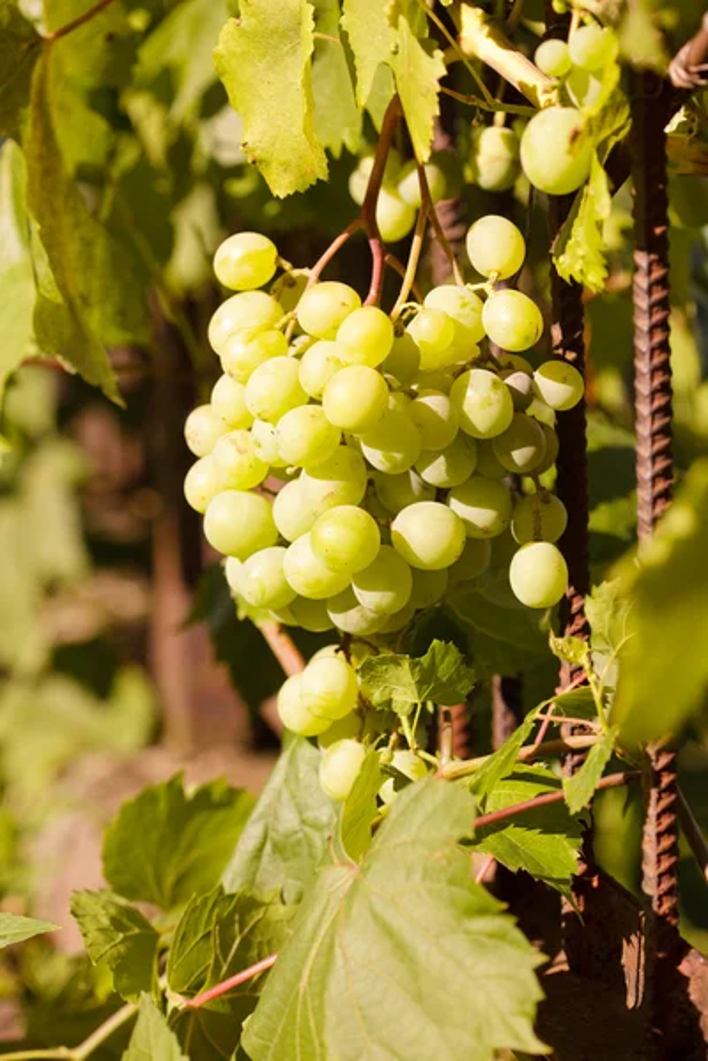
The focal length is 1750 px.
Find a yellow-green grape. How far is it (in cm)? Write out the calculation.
Position in the image: (429, 534)
Edges: (393, 520), (462, 549)
Span in the image = √((462 − 393)² + (549 − 520)²) = 75 px
Real span ≈ 2.2 cm
Distance = focal length × real span / span in the image = 1750 × 2.2 / 75 = 51.3 cm
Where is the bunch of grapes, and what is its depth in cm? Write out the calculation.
Position in the image: (376, 460)
Edges: (323, 784), (477, 221)
Span in the image = √((477 − 323)² + (784 − 221)²) = 584 px
Real span ≈ 17.2 cm
Distance = focal length × real span / span in the image = 1750 × 17.2 / 584 = 51.5 cm
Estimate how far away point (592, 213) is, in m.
0.463
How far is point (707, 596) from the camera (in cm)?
34.7
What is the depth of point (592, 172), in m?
0.460
